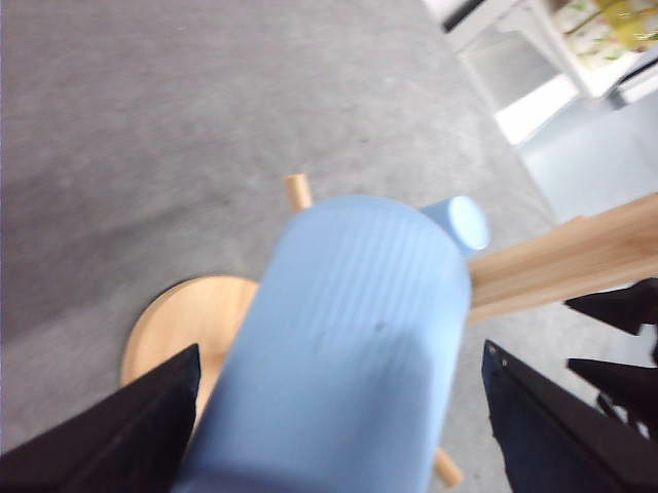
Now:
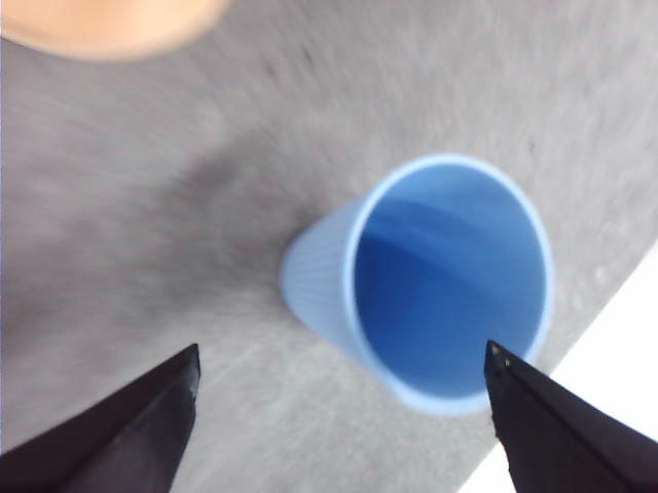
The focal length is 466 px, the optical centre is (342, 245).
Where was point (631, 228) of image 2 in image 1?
out of view
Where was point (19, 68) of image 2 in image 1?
out of view
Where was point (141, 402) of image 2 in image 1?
on the gripper
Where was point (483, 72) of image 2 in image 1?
[445, 429]
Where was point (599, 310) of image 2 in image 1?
out of view
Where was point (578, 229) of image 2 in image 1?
out of view
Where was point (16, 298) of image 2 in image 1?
out of view
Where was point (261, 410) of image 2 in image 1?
out of view
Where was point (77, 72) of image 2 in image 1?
out of view
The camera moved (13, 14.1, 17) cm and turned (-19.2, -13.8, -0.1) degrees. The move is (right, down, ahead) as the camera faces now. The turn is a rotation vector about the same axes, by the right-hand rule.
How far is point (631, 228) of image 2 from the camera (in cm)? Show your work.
In image 1: out of view, so can't triangulate
Depth ≈ 36.0 cm
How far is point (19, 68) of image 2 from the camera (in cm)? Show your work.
In image 1: out of view, so can't triangulate
Depth ≈ 20.3 cm
